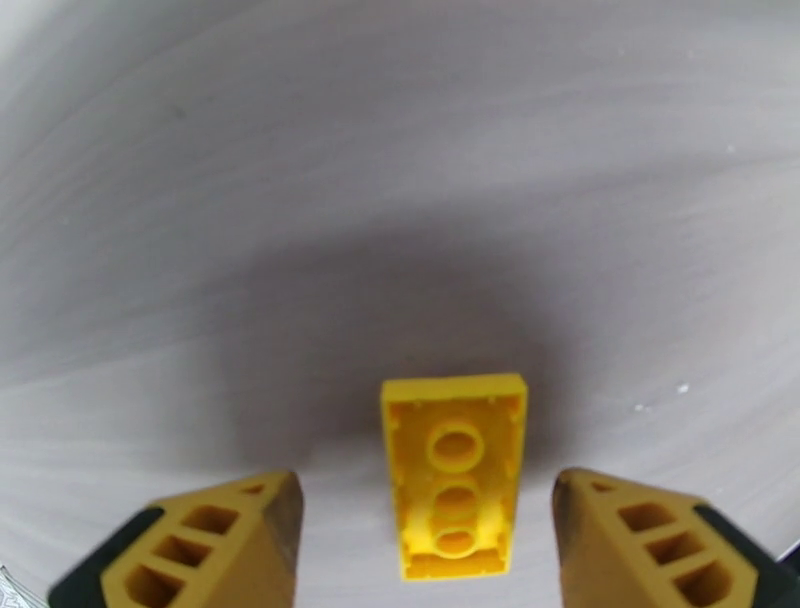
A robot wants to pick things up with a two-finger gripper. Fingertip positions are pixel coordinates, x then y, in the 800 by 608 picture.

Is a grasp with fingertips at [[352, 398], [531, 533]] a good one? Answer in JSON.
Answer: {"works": false, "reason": "slips"}

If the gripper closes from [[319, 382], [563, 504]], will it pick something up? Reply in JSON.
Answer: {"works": true}

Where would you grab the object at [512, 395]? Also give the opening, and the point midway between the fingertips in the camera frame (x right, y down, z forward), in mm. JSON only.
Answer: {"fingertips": [[354, 482], [551, 469]], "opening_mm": 53, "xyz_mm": [9, 50, 102]}

